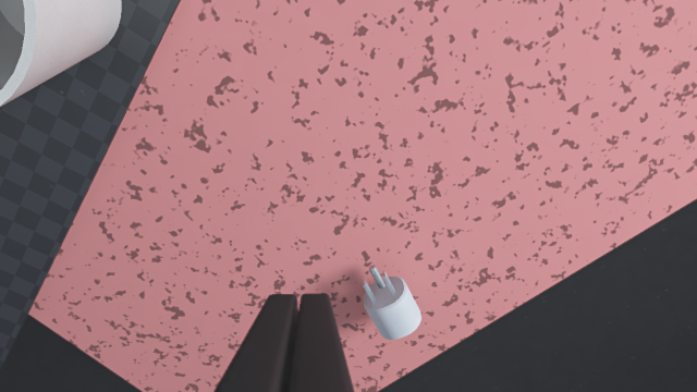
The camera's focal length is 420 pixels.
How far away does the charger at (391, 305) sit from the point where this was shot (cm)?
23.9 centimetres
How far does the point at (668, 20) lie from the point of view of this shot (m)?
0.209 metres
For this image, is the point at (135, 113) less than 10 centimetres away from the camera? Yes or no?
no
